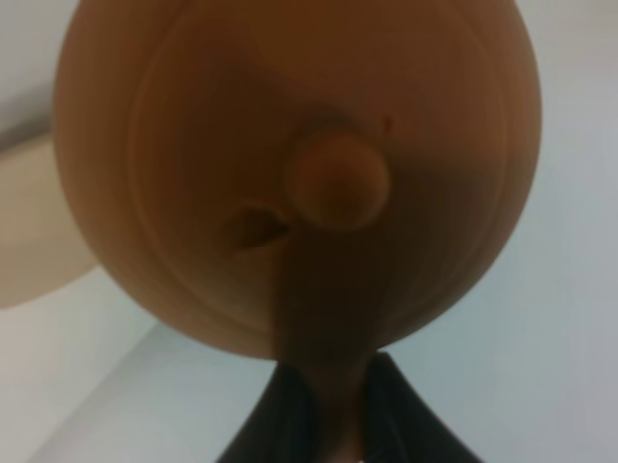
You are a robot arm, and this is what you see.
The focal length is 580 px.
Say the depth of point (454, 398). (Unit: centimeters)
37.1
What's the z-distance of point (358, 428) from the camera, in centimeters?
10.6
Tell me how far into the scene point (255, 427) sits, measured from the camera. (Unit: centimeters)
9.0
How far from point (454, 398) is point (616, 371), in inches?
3.7
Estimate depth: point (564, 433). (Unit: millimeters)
350
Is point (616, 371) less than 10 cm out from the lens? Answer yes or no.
no
